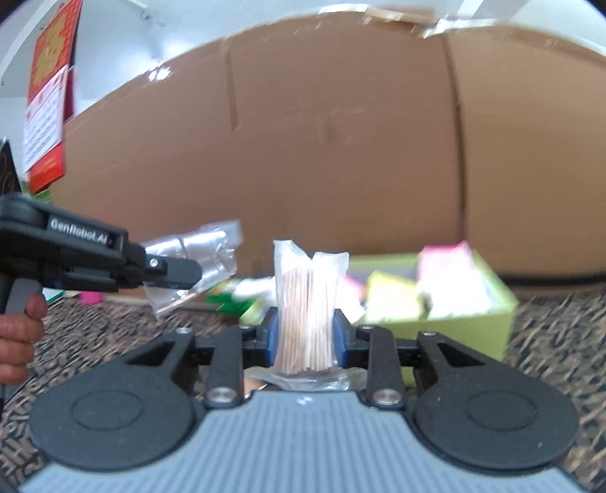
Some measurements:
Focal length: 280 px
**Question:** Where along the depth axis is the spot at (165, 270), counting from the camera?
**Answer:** Approximately 15.4 cm.

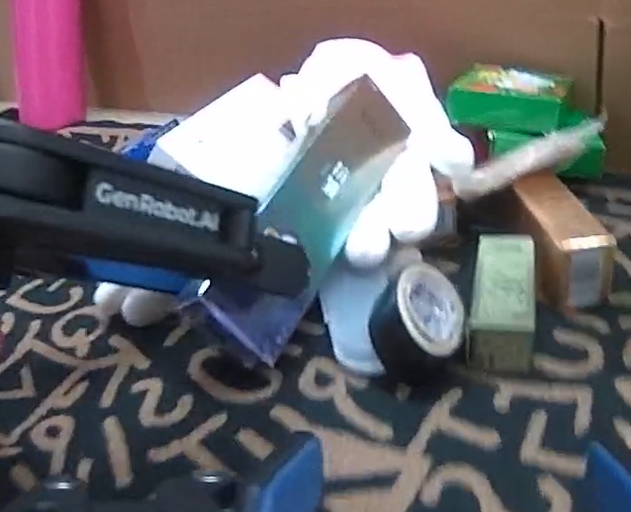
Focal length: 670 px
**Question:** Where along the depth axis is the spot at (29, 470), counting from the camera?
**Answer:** Approximately 21.5 cm.

